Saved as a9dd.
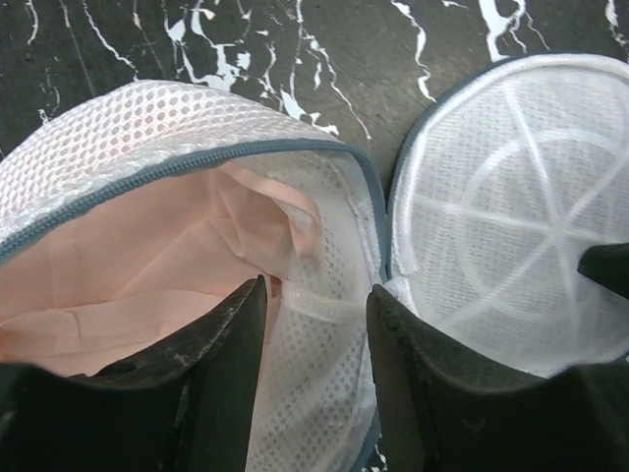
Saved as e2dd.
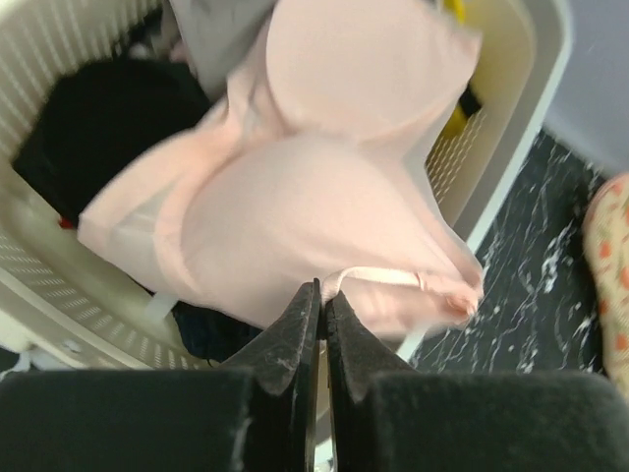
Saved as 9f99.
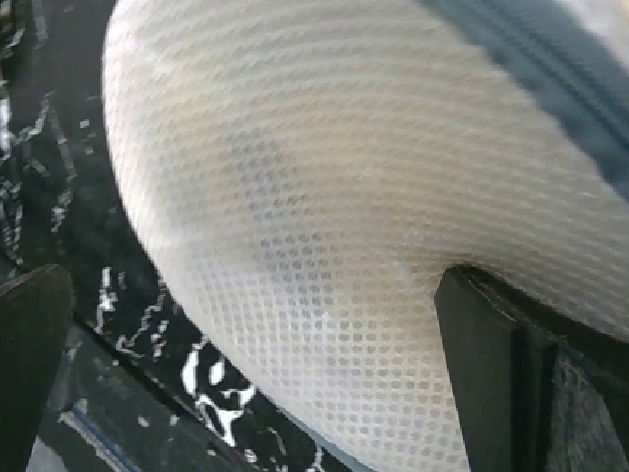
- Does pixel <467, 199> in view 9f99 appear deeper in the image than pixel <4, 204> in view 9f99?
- Nope.
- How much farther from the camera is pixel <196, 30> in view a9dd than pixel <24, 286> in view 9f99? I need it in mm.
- 79 mm.
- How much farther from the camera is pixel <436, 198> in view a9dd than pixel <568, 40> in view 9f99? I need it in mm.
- 99 mm.
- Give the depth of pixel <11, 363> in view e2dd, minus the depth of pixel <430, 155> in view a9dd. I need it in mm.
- 121 mm.
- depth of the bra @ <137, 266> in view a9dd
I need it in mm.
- 173 mm.
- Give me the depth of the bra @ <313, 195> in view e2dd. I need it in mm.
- 153 mm.
